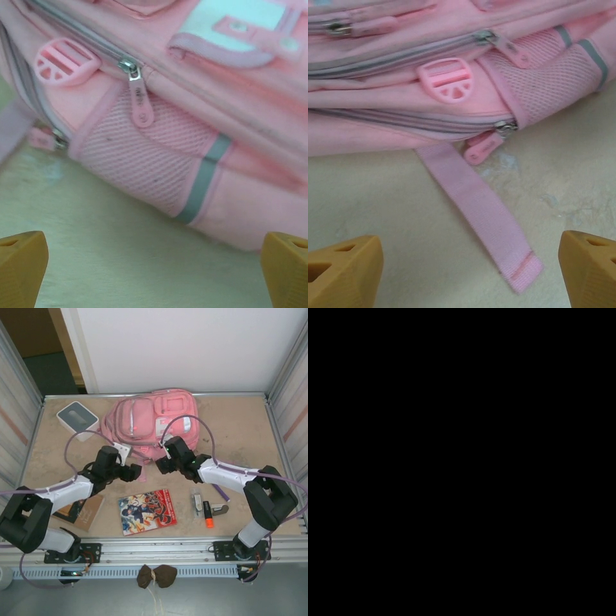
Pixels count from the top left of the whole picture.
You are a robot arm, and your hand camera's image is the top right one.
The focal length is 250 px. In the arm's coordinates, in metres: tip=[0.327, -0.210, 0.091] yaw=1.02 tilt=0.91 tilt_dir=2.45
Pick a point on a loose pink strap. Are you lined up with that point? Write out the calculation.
Loose pink strap: pixel (479, 208)
Spot straight below the gripper: (447, 254)
Error right in the picture ≈ 0.020 m
Error up in the picture ≈ 0.030 m
Picture right, in the arm's axes = (cos(yaw), sin(yaw)) = (cos(1.02), sin(1.02)) = (0.523, 0.852)
Picture up, in the arm's axes = (-sin(yaw), cos(yaw)) = (-0.852, 0.523)
Move = error right × picture right + error up × picture up = 0.020 × (0.523, 0.852) + 0.030 × (-0.852, 0.523) = (-0.015, 0.033) m
New position = tip + move = (0.327, -0.210) + (-0.015, 0.033) = (0.312, -0.177) m
Length of the move = √((-0.015)² + 0.033²) = 0.036 m
Lined up (within 0.02 m)? 0.036 ≥ 0.02, so no
